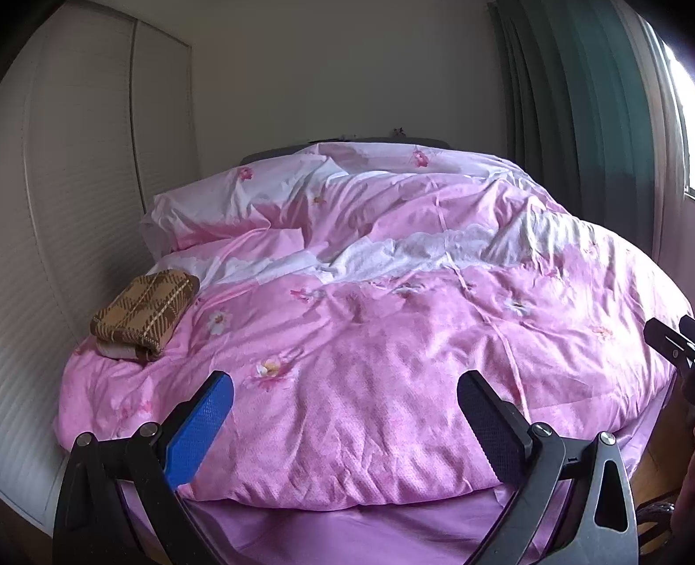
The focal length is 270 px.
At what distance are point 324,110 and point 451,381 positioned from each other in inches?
94.22

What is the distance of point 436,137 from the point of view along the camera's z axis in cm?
215.9

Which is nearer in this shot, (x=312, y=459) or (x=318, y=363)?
(x=312, y=459)

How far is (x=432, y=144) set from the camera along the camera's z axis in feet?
6.298

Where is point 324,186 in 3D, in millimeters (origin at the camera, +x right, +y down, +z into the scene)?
(-66, -281, 757)

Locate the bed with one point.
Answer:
[348,534]

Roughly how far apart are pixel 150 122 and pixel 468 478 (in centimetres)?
231.7

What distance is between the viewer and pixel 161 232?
0.752 metres

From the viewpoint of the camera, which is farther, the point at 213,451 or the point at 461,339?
the point at 461,339

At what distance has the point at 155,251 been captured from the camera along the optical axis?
2.653 ft

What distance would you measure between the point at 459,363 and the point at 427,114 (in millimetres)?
2453

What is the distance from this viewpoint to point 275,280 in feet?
1.833

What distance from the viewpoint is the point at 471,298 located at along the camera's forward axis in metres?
0.500

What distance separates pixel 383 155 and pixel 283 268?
498 mm

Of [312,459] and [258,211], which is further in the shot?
[258,211]

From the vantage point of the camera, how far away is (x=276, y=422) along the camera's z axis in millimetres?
287

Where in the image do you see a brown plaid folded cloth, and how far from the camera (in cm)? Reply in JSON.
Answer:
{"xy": [146, 314], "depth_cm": 41.9}

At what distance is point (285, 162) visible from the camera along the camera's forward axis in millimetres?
808

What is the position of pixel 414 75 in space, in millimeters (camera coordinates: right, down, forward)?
(611, -1890, 1884)
